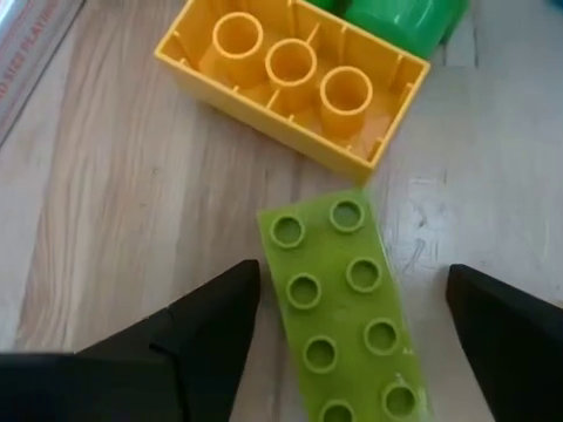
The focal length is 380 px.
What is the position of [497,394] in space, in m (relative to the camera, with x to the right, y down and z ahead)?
(0.046, 0.039, 0.077)

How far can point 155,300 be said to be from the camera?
102 mm

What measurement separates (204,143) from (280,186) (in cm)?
2.4

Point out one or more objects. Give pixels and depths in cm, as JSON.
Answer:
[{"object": "lime brick", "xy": [336, 298], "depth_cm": 8.4}]

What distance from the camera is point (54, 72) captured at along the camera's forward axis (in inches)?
4.46

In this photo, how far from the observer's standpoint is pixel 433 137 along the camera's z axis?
3.85 inches

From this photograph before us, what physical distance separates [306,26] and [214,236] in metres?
0.057

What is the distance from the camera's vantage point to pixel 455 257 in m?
0.094

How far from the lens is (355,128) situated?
0.294ft

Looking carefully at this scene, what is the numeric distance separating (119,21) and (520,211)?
12.2cm

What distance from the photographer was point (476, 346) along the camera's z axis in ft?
0.279

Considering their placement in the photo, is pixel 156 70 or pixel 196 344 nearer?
pixel 196 344

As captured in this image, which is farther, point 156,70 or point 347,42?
point 156,70

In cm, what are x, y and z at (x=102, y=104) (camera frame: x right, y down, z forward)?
(-4.9, -2.9, 11.0)

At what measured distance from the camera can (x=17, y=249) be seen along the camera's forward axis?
10.8 cm

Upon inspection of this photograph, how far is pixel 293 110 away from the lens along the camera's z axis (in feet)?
0.315

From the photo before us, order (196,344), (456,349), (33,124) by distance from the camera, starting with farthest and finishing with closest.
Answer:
(33,124) → (456,349) → (196,344)

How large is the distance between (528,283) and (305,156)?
6.6cm
